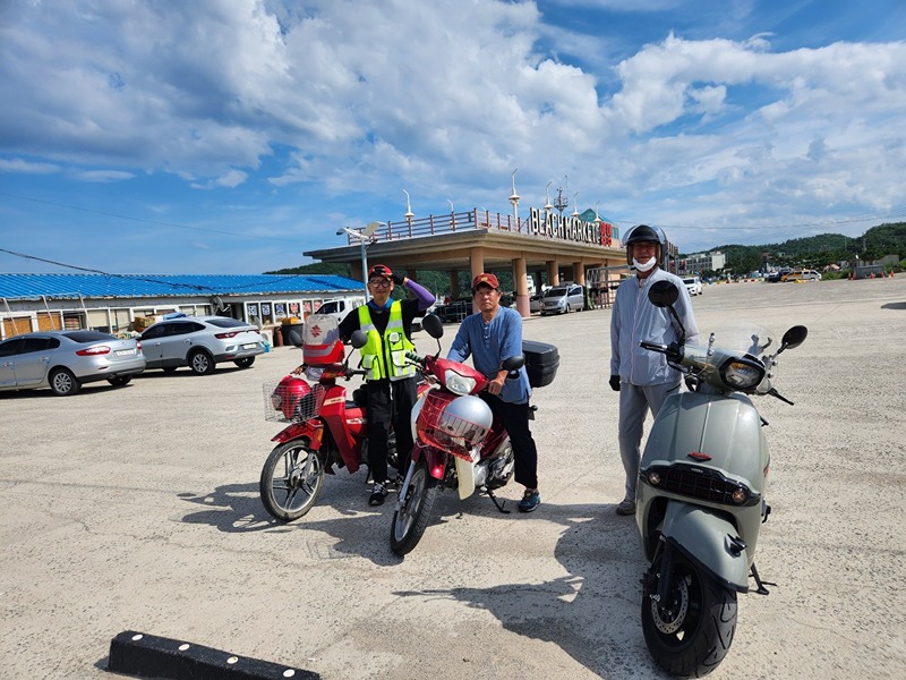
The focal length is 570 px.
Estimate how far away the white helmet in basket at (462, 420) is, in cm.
350.6
